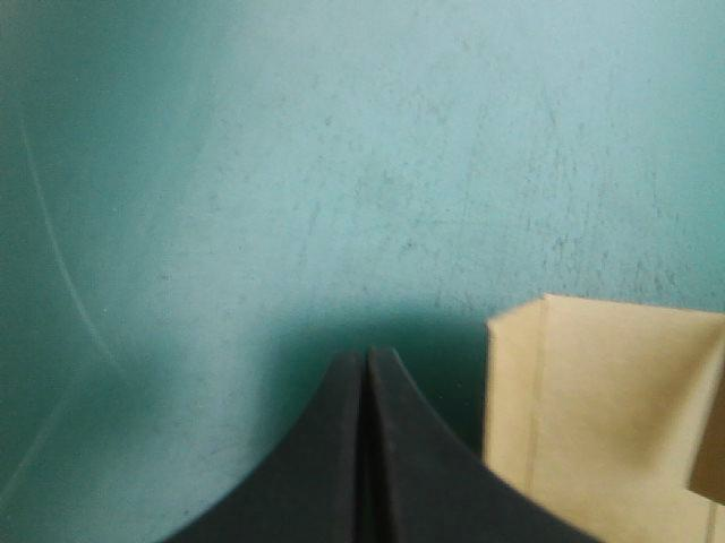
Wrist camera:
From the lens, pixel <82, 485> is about 222 mm away.
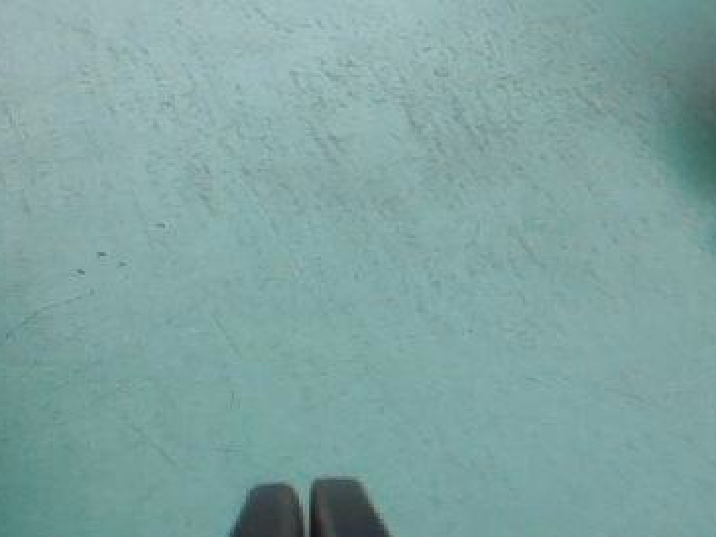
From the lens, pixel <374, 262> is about 416 mm away.
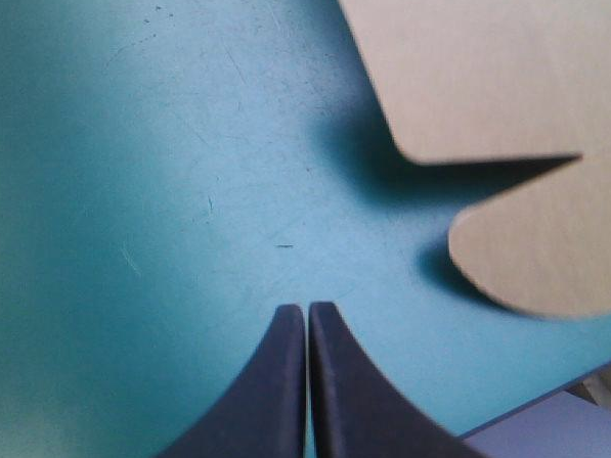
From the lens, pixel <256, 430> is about 70 mm away.
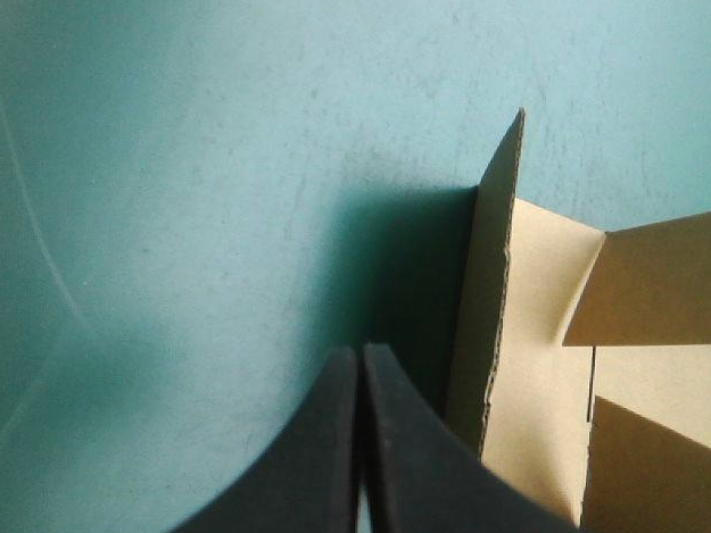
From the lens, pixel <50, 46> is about 233 mm away.
